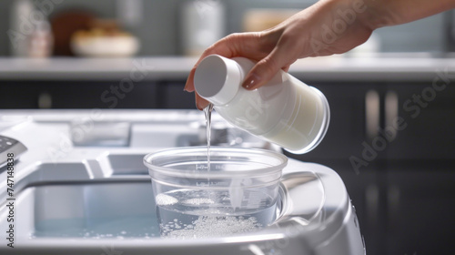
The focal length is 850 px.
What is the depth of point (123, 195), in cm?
96.2
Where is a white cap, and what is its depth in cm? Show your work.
Position in the image: (217, 79)
Endpoints: (217, 104), (218, 55)
Span in the image = sqrt((218 - 217)**2 + (104 - 55)**2) = 49 px
Real span ~ 4.6 cm
Depth = focal length * real span / span in the image = 850 * 4.6 / 49 = 79.8 cm
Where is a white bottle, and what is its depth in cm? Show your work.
Position in the image: (265, 104)
Endpoints: (196, 71), (325, 131)
Span in the image = sqrt((325 - 196)**2 + (131 - 71)**2) = 142 px
Real span ~ 14.6 cm
Depth = focal length * real span / span in the image = 850 * 14.6 / 142 = 87.4 cm
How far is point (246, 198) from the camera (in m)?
0.79
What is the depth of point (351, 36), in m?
1.02
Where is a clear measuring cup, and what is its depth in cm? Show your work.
Position in the image: (215, 190)
Endpoints: (155, 192), (277, 187)
Span in the image = sqrt((277 - 155)**2 + (192 - 187)**2) = 122 px
Real span ~ 11.3 cm
Depth = focal length * real span / span in the image = 850 * 11.3 / 122 = 78.7 cm
